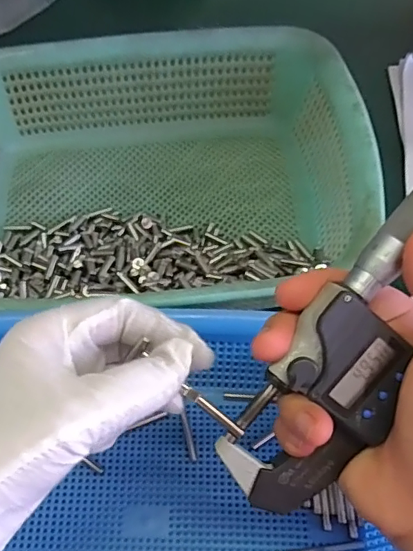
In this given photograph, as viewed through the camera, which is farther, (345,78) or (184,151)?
(184,151)

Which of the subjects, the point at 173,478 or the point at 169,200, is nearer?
the point at 173,478

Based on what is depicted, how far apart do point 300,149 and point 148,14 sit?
0.300 metres

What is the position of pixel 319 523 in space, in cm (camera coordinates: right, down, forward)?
(6.6, 14.4, 28.5)

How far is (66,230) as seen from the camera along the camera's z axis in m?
0.403

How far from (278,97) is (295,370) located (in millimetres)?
302

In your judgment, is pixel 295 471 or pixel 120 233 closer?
pixel 295 471

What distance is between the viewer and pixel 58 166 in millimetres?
448

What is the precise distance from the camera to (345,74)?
388mm

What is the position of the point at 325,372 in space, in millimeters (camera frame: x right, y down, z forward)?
(46, 38, 201)

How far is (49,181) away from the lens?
43.9 centimetres

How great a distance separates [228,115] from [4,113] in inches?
7.12

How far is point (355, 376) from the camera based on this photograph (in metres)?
0.204

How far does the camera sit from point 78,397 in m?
0.174

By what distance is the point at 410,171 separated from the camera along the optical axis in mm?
451

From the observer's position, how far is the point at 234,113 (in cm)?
45.7

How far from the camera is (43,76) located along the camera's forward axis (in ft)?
1.364

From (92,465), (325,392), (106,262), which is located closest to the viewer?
(325,392)

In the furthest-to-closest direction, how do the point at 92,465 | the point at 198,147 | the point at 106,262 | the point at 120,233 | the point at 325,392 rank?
the point at 198,147 > the point at 120,233 > the point at 106,262 > the point at 92,465 > the point at 325,392

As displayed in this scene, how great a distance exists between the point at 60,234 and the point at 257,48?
0.202 metres

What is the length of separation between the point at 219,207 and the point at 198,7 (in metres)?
0.340

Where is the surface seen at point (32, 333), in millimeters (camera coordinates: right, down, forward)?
(-69, 23, 199)

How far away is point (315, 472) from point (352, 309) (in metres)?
0.073
